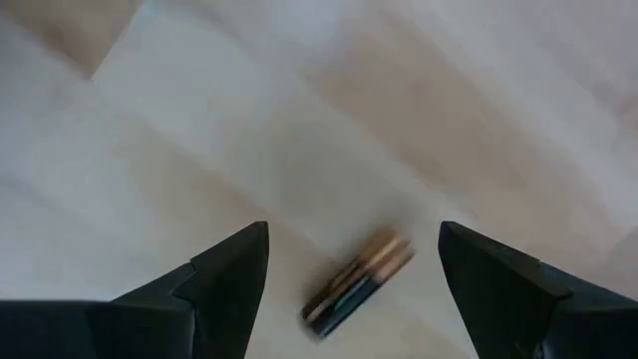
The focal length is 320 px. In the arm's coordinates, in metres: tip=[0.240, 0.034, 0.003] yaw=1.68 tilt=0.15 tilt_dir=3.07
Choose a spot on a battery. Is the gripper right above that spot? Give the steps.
Battery: at (356, 279)
Where the gripper would land: (349, 225)
Gap right in the image ≈ 0.002 m
Gap up in the image ≈ -0.019 m
Image right, in the arm's axes = (cos(yaw), sin(yaw)) = (cos(1.68), sin(1.68)) = (-0.109, 0.994)
Image up, in the arm's axes = (-sin(yaw), cos(yaw)) = (-0.994, -0.109)
Move = gap right × image right + gap up × image up = 0.002 × (-0.109, 0.994) + (-0.019) × (-0.994, -0.109) = (0.019, 0.004) m
Target = tip + move = (0.240, 0.034) + (0.019, 0.004) = (0.259, 0.038) m
Length of the move = √(0.019² + 0.004²) = 0.019 m
Lined up (within 0.02 m)? 0.019 < 0.02, so yes
